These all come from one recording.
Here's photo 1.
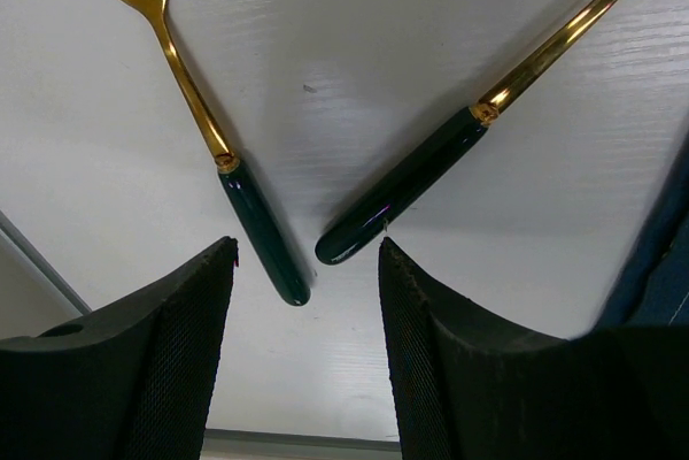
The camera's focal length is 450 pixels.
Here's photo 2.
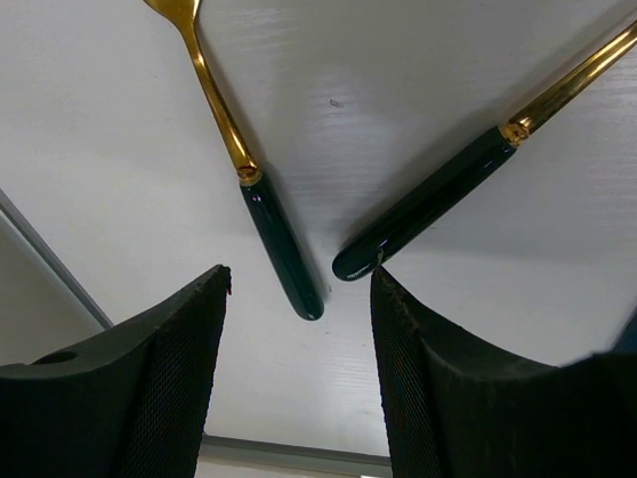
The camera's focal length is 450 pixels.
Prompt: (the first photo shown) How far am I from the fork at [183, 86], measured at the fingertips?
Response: Around 2.5 in

